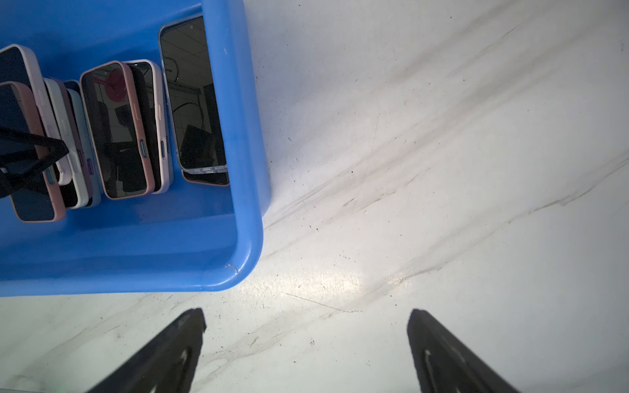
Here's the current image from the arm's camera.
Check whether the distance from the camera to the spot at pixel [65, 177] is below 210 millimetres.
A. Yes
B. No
B

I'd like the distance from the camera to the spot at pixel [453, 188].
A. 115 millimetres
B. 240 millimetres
B

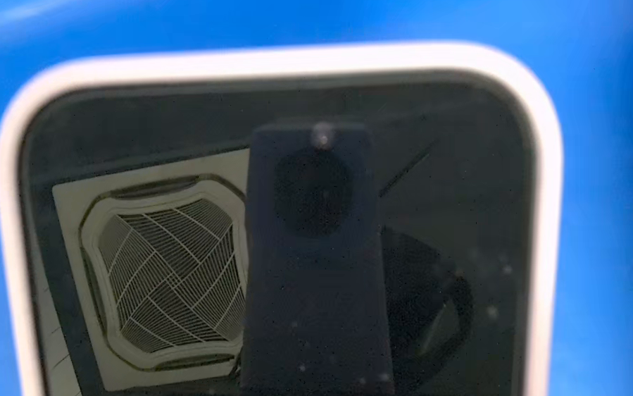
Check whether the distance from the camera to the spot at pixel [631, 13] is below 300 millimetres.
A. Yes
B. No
A

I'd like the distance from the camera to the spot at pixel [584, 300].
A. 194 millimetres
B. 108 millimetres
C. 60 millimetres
B

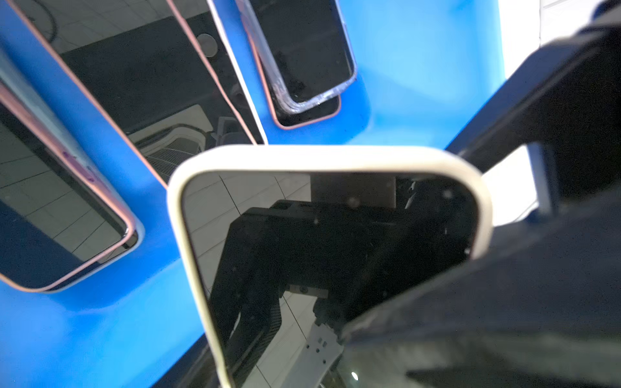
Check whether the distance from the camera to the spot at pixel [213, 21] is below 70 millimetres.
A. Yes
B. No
B

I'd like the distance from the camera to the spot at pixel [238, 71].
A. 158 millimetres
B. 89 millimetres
A

